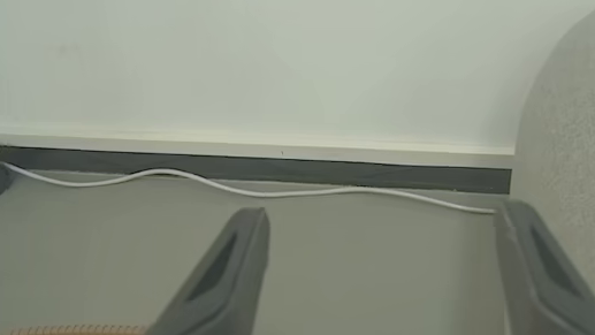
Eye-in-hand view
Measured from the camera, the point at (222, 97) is 29.7 in away.
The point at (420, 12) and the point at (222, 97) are 11.4 in apart.
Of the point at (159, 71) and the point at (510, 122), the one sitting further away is the point at (159, 71).
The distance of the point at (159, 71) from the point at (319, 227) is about 11.3 in.
